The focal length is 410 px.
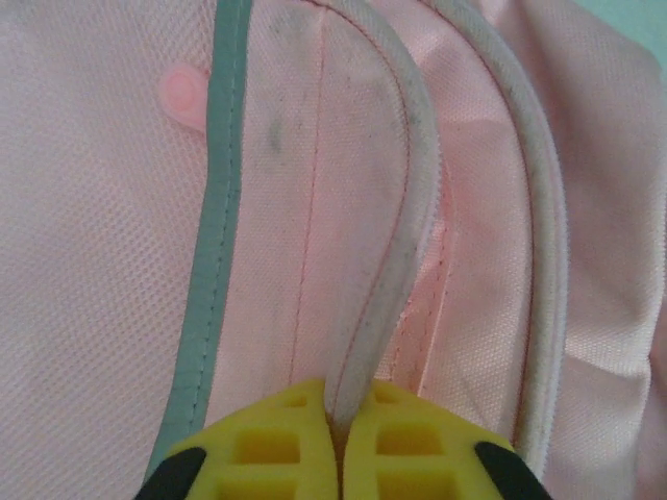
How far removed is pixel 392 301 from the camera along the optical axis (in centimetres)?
7.6

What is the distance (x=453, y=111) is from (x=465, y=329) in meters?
0.052

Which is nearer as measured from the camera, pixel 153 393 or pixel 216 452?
pixel 216 452

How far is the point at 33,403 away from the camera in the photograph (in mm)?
113

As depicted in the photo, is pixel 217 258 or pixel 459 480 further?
pixel 217 258

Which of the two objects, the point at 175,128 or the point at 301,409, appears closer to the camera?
the point at 301,409

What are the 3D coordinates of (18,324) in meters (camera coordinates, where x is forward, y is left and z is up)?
(0.117, 0.091, -0.022)

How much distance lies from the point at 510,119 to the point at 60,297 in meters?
0.129

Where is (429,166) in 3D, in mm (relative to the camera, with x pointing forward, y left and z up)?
(80, -19, 16)

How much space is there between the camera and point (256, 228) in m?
0.108

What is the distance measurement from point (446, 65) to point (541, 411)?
8.3 centimetres

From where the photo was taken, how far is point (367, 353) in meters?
0.076

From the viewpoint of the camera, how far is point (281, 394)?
84mm

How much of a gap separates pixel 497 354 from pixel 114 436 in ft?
0.333

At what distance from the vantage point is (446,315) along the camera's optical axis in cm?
9.5

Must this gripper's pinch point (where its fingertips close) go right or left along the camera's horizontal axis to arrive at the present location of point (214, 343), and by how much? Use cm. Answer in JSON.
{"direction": "left", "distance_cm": 3.2}

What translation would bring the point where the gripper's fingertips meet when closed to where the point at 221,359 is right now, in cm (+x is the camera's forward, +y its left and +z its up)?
(1.2, 3.1, 0.6)

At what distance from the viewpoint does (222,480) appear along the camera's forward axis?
57 millimetres

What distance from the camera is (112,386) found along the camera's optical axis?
4.38 inches

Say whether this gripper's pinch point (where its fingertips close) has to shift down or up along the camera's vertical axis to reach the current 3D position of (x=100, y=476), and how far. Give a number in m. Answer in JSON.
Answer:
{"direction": "down", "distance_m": 0.026}

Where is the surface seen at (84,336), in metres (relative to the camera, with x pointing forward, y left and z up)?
(0.114, 0.070, -0.025)

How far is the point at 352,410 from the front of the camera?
74 mm

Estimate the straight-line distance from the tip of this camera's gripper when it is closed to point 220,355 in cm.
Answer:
3.4

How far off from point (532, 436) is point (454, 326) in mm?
27

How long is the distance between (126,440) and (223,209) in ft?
0.221
